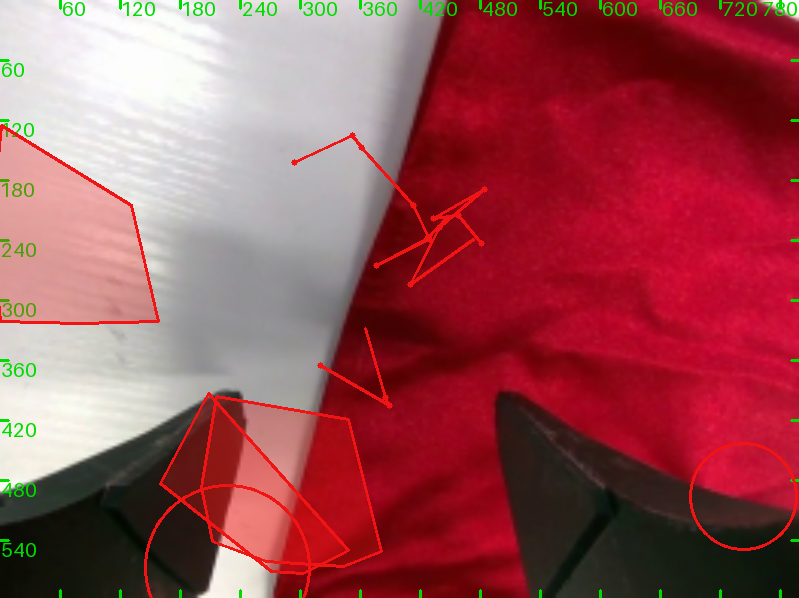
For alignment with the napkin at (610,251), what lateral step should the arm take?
Measured sideways from the fingers, the position of the napkin at (610,251) is 73 millimeters to the right.
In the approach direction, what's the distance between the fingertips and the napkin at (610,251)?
Looking down the gripper's axis, the fingertips are behind the napkin at (610,251) by 44 millimeters.
